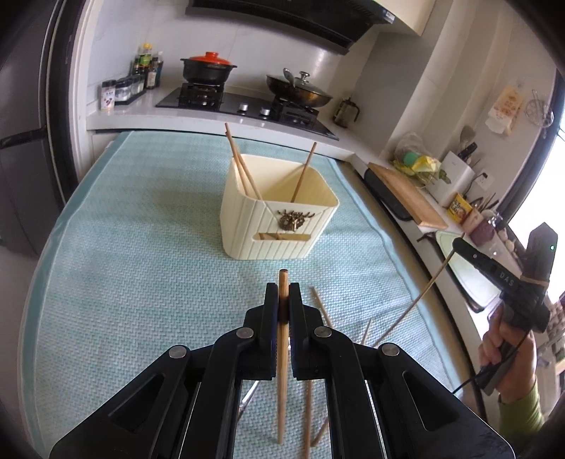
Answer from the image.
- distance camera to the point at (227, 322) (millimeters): 273
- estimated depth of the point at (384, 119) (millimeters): 913
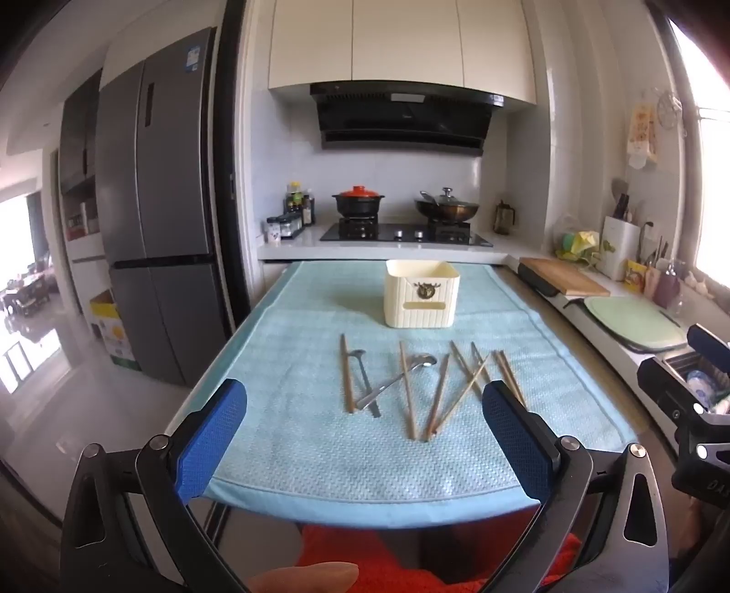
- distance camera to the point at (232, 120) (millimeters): 803
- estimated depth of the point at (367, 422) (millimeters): 395
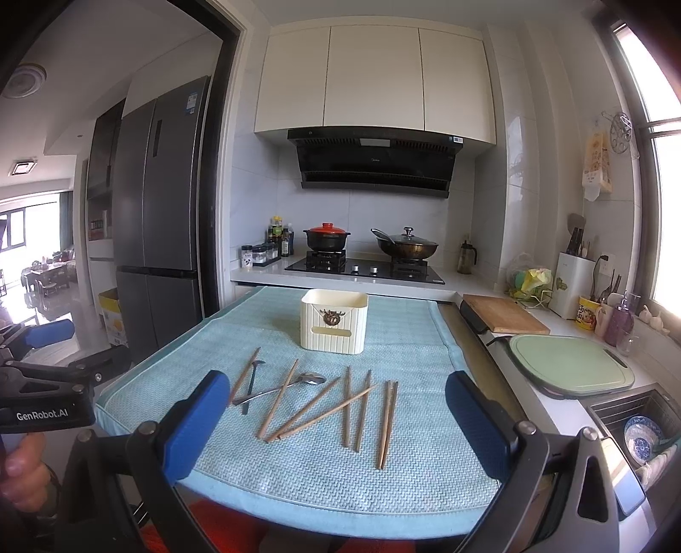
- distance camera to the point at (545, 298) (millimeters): 829
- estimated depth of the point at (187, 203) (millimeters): 1075
